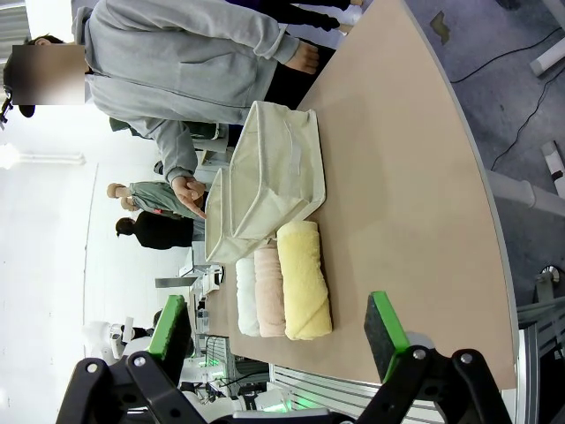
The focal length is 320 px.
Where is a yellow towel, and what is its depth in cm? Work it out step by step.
Pixel: (306, 304)
Edges: (299, 222), (309, 339)
Size in the image = sqrt((309 - 299)^2 + (339 - 222)^2) = 117 px
True size ≈ 21.0 cm
Depth = focal length * true size / size in the image = 320 * 21.0 / 117 = 57.4 cm
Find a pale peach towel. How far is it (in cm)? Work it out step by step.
Pixel: (269, 300)
Edges: (266, 246), (272, 336)
Size in the image = sqrt((272 - 266)^2 + (336 - 246)^2) = 90 px
True size ≈ 20.7 cm
Depth = focal length * true size / size in the image = 320 * 20.7 / 90 = 73.6 cm
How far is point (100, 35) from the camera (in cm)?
58.3
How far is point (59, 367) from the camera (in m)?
3.495
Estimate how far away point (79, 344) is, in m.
3.773
